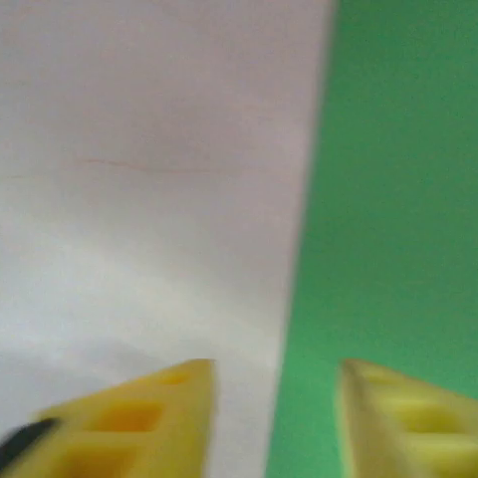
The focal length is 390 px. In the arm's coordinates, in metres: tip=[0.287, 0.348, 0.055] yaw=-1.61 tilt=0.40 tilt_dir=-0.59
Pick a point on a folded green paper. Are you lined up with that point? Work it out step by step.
Folded green paper: at (433, 199)
Going straight down, the gripper lands at: (252, 323)
Error right in the image ≈ 0.064 m
Error up in the image ≈ 0.042 m
Image right, in the arm's axes = (cos(yaw), sin(yaw)) = (cos(-1.61), sin(-1.61)) = (-0.039, -0.999)
Image up, in the arm's axes = (-sin(yaw), cos(yaw)) = (0.999, -0.039)
Move = error right × image right + error up × image up = 0.064 × (-0.039, -0.999) + 0.042 × (0.999, -0.039) = (0.039, -0.066) m
Target = tip + move = (0.287, 0.348) + (0.039, -0.066) = (0.326, 0.282) m
Distance to move = √(0.039² + (-0.066)²) = 0.077 m
Lined up (within 0.02 m)? 0.077 ≥ 0.02, so no
